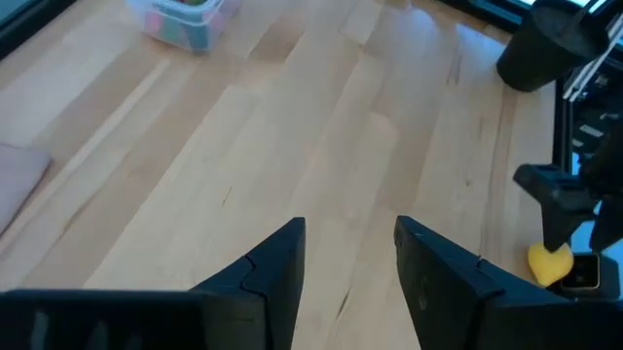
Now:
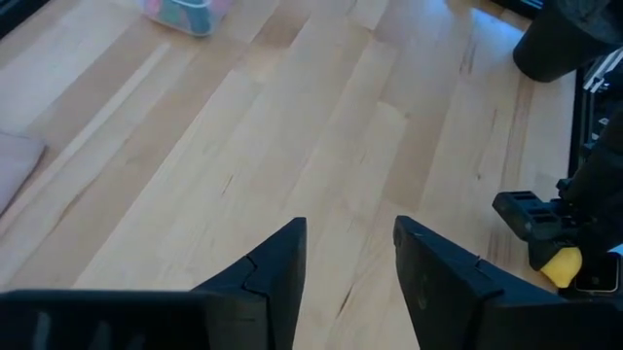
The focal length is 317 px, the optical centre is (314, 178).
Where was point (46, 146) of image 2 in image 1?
[51, 159]
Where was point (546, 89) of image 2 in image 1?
[528, 99]
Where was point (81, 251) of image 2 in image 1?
[85, 261]
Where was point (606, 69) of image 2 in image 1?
[583, 79]
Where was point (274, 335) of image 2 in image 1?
on the gripper
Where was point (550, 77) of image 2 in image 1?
[531, 87]
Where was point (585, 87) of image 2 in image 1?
[564, 97]
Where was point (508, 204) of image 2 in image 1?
moved
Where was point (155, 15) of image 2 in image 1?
[155, 32]
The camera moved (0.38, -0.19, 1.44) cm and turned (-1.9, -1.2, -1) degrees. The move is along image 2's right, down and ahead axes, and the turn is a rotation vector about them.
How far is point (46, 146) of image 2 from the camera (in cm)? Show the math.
Same point in image 1: (51, 159)
Lens distortion: small
With the camera's turn undone = (51, 159) rotated by (1.9, 1.2, 1) degrees = (62, 144)
Shift in x = 62 - 46 = 16 px
Pixels from centre = 62 - 314 = -252 px
Depth = (focal length * move right - pixels from centre * move ahead) / shift = (317 * 0.38 - (-252) * 1.44) / 16 = (120.46 - (-362.88)) / 16 = 483.34 / 16 = 30.2 cm
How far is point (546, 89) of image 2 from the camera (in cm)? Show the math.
Same point in image 1: (528, 99)
Lens distortion: small
With the camera's turn undone = (528, 99) rotated by (1.9, 1.2, 1) degrees = (541, 90)
Shift in x = 541 - 546 = -5 px, too small to triangulate
Depth: about 48.7 cm
